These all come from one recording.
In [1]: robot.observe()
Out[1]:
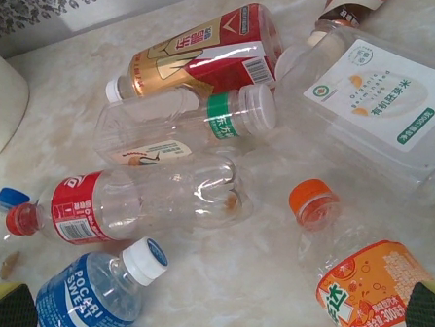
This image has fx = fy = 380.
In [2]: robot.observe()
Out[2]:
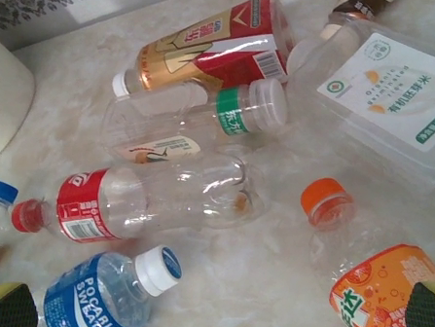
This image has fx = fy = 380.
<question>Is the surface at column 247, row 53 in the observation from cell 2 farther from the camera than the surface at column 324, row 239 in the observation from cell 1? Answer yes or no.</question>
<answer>Yes.</answer>
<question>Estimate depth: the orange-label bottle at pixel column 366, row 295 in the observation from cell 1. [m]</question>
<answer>0.190 meters.</answer>
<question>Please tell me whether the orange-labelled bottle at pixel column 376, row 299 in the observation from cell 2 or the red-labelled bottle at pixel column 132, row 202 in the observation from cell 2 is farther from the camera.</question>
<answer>The red-labelled bottle.</answer>
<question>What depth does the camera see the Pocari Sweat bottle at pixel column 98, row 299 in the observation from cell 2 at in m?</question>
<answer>0.252 meters.</answer>
